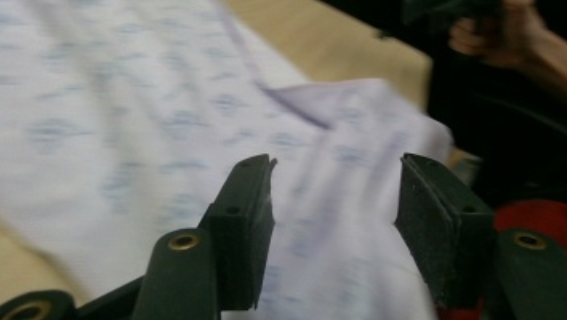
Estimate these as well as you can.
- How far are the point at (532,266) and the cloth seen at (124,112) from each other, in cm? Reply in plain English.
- The distance is about 25.2 centimetres.
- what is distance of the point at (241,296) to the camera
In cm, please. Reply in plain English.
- 7.6 centimetres or so.
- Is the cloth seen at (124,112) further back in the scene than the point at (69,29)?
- no
